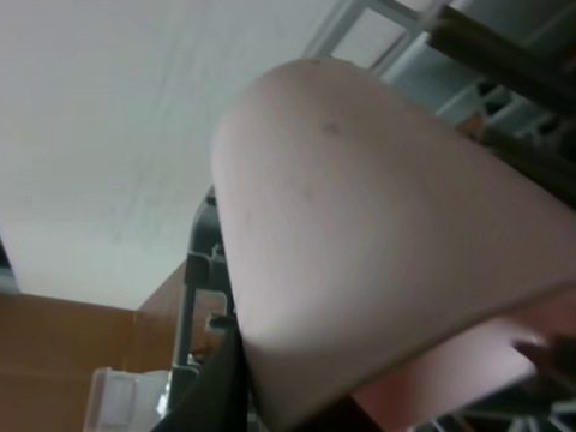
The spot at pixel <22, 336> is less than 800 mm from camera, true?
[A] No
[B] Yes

[A] No

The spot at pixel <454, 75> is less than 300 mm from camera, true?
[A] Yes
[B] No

[A] Yes

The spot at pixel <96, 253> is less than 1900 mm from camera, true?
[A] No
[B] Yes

[B] Yes

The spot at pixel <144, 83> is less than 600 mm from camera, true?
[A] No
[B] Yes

[B] Yes

